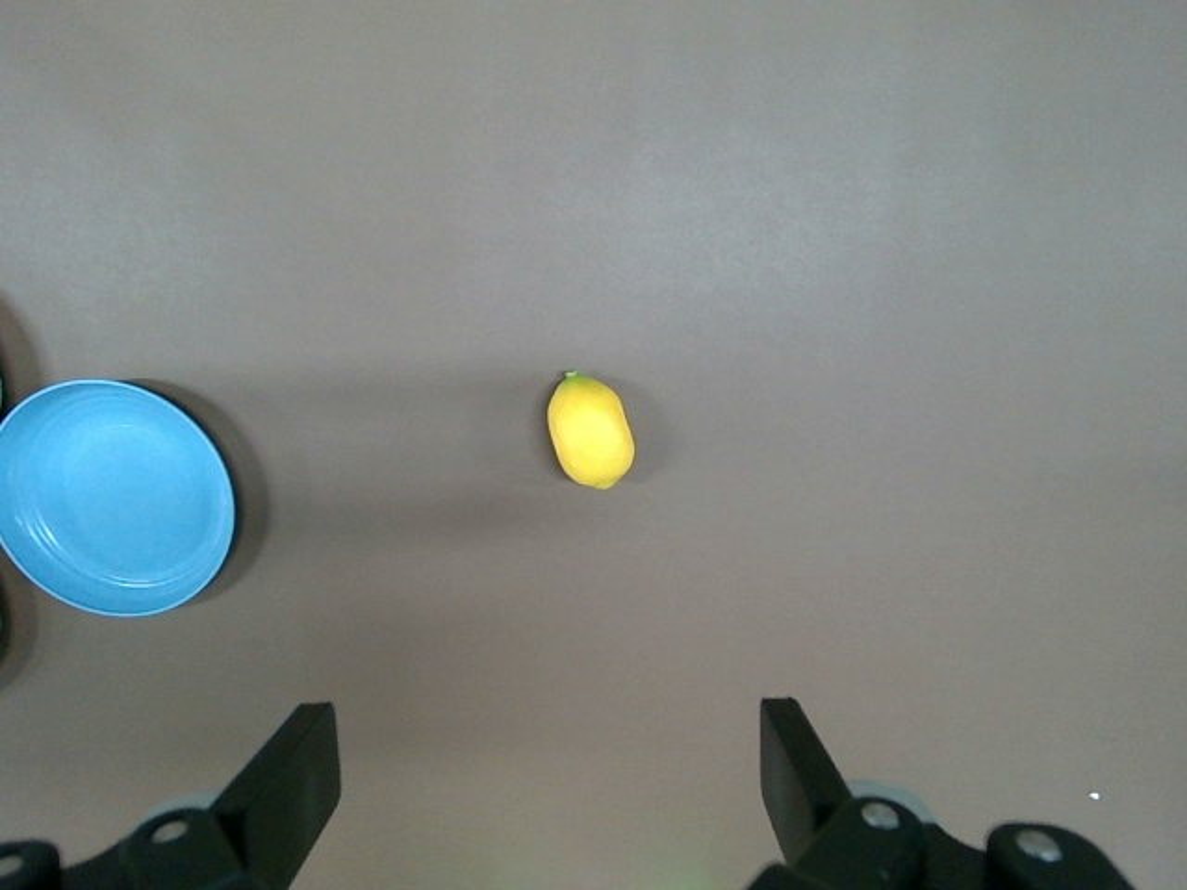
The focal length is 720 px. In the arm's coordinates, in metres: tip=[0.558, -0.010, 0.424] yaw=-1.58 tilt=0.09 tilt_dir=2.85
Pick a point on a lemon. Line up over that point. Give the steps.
Lemon: at (587, 418)
Where the gripper would land: (590, 428)
Error right in the image ~ -0.002 m
Error up in the image ~ 0.008 m
Image right, in the arm's axes = (cos(yaw), sin(yaw)) = (cos(-1.58), sin(-1.58)) = (-0.009, -1.000)
Image up, in the arm's axes = (-sin(yaw), cos(yaw)) = (1.000, -0.009)
Move = error right * image right + error up * image up = -0.002 * (-0.009, -1.000) + 0.008 * (1.000, -0.009) = (0.008, 0.002) m
Goal = tip + move = (0.558, -0.010) + (0.008, 0.002) = (0.566, -0.008) m
Length of the move = sqrt(0.008**2 + 0.002**2) = 0.008 m
Lined up before moving (within 0.02 m)? 0.008 < 0.02, so yes
